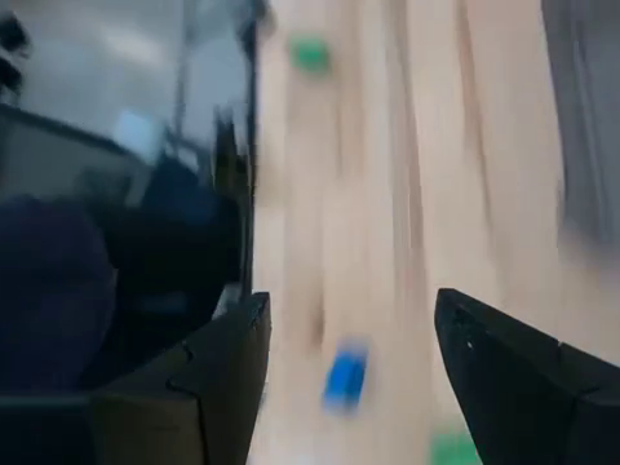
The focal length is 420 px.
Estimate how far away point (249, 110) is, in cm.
47.3
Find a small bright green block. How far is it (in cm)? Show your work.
Position in the image: (308, 47)
Edges: (291, 54), (330, 54)
Apparent span = 330 - 291 = 39 px
Real span ≈ 3.8 cm
Distance from the camera = focal length × real span / apparent span = 420 × 3.8 / 39 = 40.9 cm
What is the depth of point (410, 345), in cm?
29.1
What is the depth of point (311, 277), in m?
0.363
